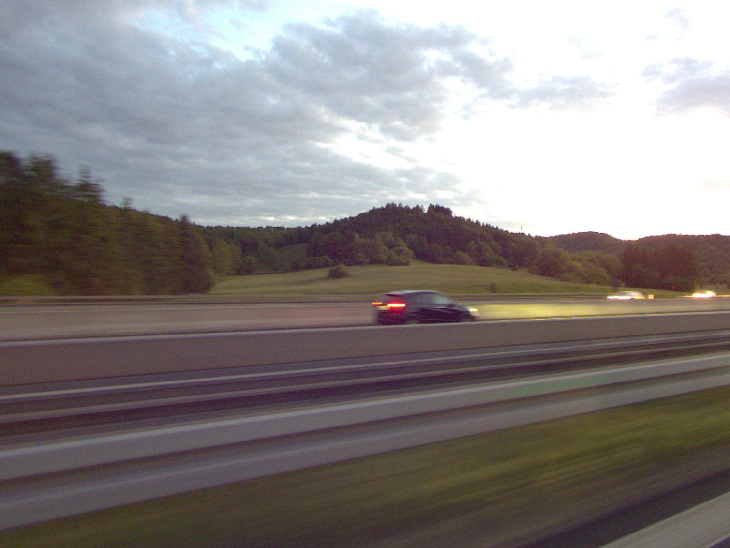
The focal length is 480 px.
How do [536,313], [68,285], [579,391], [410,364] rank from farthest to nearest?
[68,285] > [536,313] > [579,391] > [410,364]

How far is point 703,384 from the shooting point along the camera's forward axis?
477cm

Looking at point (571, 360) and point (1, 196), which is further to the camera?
point (1, 196)

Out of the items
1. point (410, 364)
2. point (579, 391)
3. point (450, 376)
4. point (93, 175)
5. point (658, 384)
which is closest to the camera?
point (410, 364)

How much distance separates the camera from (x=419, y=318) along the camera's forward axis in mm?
17402

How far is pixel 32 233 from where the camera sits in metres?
62.9

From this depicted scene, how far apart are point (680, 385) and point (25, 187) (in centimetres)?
7846

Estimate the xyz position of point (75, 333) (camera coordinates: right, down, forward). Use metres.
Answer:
(-9.36, 1.85, 15.52)

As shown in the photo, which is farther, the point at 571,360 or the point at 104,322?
the point at 104,322

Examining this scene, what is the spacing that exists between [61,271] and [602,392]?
7208 cm

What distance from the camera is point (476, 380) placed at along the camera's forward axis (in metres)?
6.77

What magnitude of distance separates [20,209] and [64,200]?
515 centimetres

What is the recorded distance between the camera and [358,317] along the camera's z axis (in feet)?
52.5

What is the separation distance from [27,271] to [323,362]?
7307 centimetres

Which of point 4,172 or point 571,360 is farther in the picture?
point 4,172

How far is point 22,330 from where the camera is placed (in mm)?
14938

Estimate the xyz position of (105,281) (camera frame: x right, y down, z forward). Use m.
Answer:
(-35.30, 1.00, 65.40)

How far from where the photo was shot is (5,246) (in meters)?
62.6

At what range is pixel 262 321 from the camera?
61.3ft

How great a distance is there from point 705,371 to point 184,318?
631 inches

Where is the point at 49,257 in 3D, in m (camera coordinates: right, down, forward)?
(-40.83, -1.96, 62.29)

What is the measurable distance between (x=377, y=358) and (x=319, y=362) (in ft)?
1.39

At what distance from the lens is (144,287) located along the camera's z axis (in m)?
76.8
